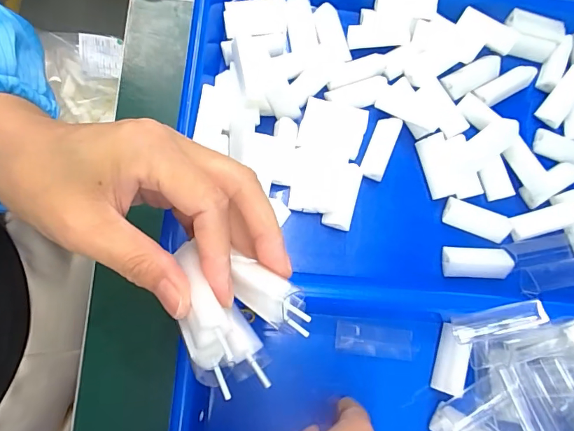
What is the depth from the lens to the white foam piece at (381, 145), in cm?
30.4
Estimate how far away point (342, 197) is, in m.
0.287
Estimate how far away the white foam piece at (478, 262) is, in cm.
29.2
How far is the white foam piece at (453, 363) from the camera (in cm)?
27.8
